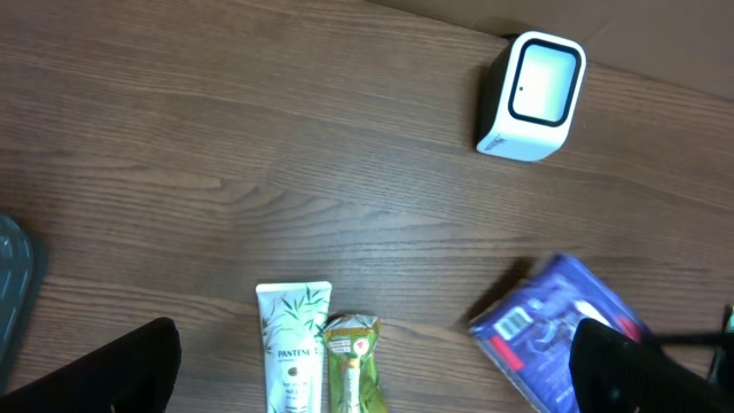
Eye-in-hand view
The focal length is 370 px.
how far left or right do the fingers have to go to be in line with the white scanner
[centimeters]
17.8 centimeters right
In the approach direction, what's the distance between the fingertips and the Pantene tube at x=294, y=302 in centimeters?
approximately 22.7 centimeters
how far forward along the approach axis is the white scanner relative to the finger tips
[centimeters]
approximately 35.1 centimeters
Is the Pantene tube at x=294, y=302 to the gripper's left or to its right?
left
